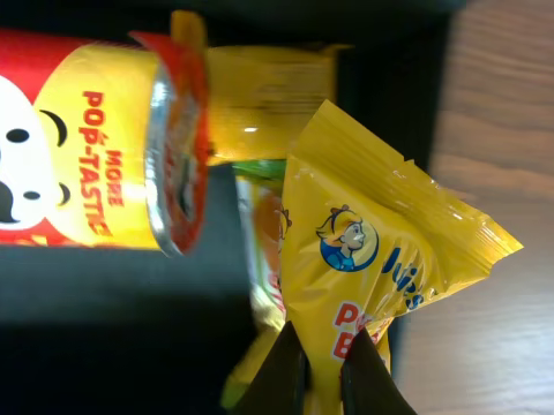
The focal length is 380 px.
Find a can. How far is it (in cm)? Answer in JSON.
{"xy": [79, 133], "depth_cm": 10.2}
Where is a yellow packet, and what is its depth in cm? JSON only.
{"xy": [274, 82], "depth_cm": 15.3}
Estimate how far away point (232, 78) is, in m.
0.149
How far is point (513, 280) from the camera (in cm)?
26.1
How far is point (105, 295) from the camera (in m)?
0.176
